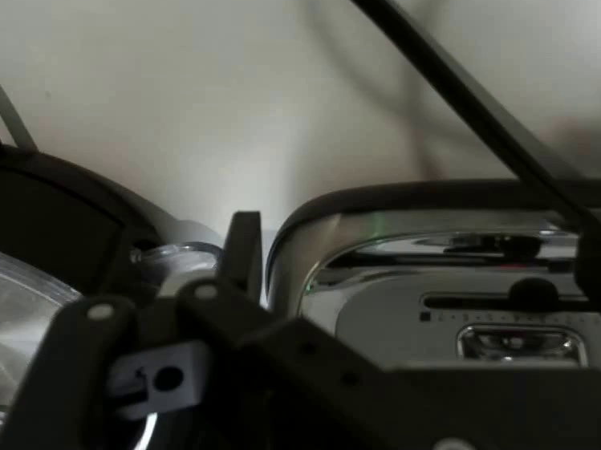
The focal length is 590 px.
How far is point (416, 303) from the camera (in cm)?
18.8
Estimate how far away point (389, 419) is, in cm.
7.4
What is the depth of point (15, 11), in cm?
20.3
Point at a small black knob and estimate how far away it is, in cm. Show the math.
Pixel: (534, 292)
Edge pixels: (509, 294), (558, 294)
Span in the image = 558 - 509 = 49 px
Actual span: about 1.5 cm
Distance = focal length * actual span / span in the image = 590 * 1.5 / 49 = 18.1 cm
